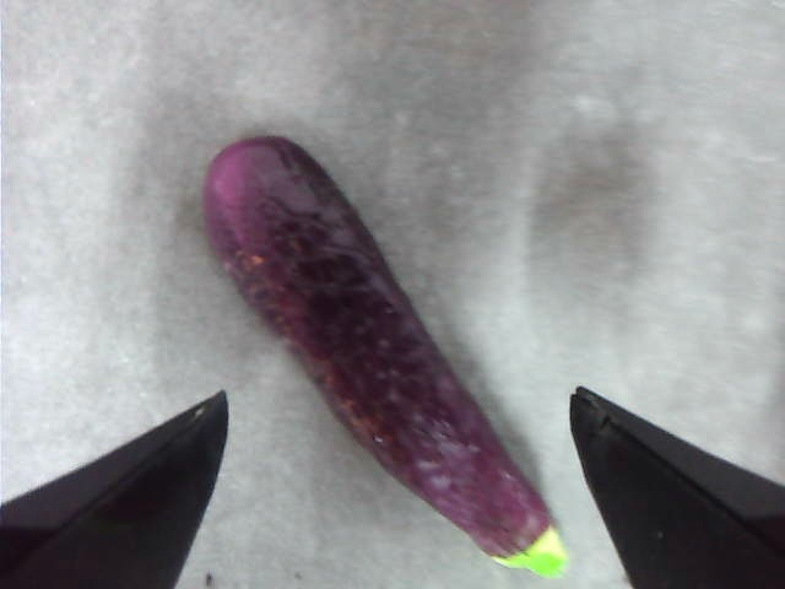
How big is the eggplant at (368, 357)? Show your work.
Real size ~ 15.8 cm
Edges: (228, 147), (506, 565)
Size in the image = sqrt((506 - 228)**2 + (565 - 147)**2) = 502 px
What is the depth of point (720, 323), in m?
0.21
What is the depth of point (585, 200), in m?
0.20
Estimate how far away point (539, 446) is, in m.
0.20
